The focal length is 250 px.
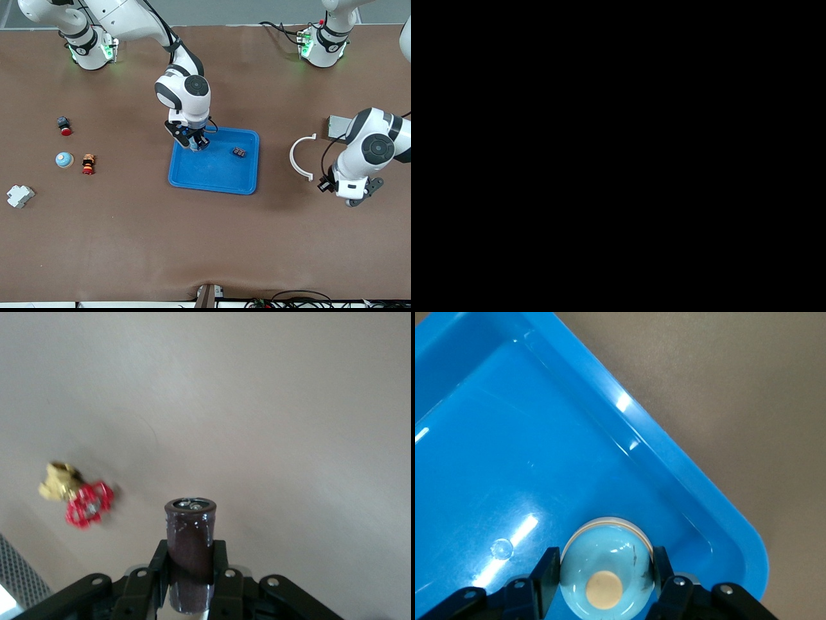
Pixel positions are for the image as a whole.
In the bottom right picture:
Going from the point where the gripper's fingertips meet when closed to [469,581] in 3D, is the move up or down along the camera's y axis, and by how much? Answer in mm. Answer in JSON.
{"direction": "down", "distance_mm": 24}

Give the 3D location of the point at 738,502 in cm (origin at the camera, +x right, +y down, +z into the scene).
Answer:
(8.6, 2.6, 18.3)

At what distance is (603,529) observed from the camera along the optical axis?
14.9 cm

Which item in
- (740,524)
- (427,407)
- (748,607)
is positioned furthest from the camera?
(427,407)

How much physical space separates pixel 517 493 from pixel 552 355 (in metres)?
0.10

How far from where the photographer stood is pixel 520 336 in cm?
17.4

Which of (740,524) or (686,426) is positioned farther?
(686,426)

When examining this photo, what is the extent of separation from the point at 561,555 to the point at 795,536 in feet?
0.57

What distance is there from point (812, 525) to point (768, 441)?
0.07 meters

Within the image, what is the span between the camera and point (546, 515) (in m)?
0.18

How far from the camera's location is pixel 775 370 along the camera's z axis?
0.597 feet

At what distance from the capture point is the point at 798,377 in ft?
0.60

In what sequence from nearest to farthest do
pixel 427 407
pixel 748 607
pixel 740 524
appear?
pixel 748 607, pixel 740 524, pixel 427 407

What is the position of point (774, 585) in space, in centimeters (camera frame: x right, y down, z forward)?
(11.3, 8.8, 18.3)

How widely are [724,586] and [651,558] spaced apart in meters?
0.05

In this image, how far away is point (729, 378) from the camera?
0.18 metres

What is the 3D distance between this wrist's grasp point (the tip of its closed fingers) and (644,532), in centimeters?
3.4

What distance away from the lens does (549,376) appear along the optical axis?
0.592 feet

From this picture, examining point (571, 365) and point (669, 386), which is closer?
point (571, 365)

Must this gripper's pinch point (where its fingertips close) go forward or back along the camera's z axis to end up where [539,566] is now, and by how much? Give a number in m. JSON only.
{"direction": "back", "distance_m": 0.033}

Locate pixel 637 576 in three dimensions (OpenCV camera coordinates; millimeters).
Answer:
(8, 61, 139)

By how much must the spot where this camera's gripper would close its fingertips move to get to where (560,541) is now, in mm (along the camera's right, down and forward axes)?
(-34, -6, 17)

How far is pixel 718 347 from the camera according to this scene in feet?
0.60

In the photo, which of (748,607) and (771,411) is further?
(771,411)

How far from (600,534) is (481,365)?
0.15 meters

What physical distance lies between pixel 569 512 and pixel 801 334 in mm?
215

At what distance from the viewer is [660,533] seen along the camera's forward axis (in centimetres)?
18.0
